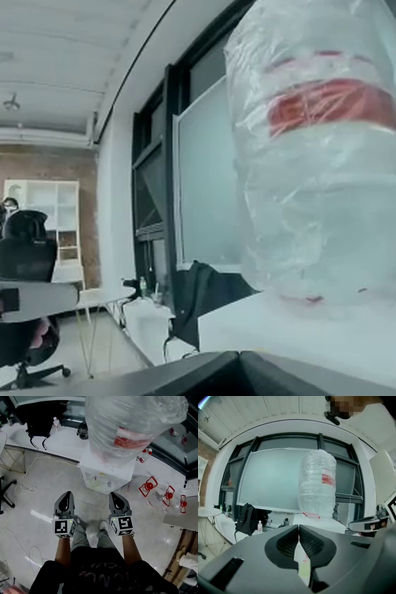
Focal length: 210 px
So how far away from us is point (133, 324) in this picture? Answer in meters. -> 1.57 m.
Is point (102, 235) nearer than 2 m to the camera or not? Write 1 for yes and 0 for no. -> 0
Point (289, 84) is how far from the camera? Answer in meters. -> 0.23 m.
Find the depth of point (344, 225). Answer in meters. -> 0.17 m.
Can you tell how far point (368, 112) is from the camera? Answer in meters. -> 0.18 m.
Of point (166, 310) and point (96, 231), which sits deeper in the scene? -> Point (96, 231).
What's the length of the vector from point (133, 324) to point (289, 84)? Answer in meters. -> 1.88 m.
